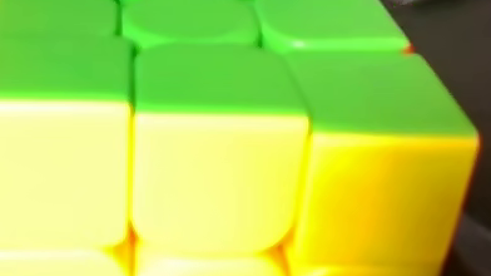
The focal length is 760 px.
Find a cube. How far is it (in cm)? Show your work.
Location: (221, 131)
Opposite edges: (216, 252), (223, 45)
Span in the image = sqrt((223 - 216)^2 + (252 - 45)^2) = 207 px
Real span: about 2.2 cm
Distance = focal length * real span / span in the image = 760 * 2.2 / 207 = 8.1 cm
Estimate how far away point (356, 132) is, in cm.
7.4
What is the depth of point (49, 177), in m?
0.077
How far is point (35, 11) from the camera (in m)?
0.095
